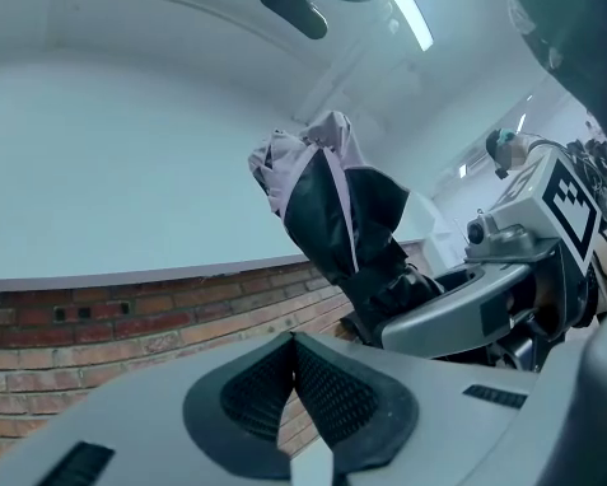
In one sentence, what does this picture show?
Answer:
It shows a robot's-eye view of a robotic arm with dark and pale purple fabric at its end, in a room with a brick wall and ceiling lights.
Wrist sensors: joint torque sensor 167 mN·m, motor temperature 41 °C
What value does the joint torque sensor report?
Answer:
The joint torque sensor reports 167 mN·m.
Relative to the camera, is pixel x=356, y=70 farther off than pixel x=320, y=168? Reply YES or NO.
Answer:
YES
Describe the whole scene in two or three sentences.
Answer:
A wrist camera looks past dark gripper fingers toward another robotic arm, which has a bunched piece of dark and pale lilac fabric at its end. Behind it are a large pale panel and a brick wall, with bright strip lights on the ceiling. A black and white square marker is attached to the arm on the right.
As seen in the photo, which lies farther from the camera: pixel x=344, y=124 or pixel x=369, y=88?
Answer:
pixel x=369, y=88
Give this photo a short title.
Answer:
Robot gripper holding bunched fabric
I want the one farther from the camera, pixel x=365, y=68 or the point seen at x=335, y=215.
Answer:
pixel x=365, y=68
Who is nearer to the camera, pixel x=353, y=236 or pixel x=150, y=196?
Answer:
pixel x=353, y=236
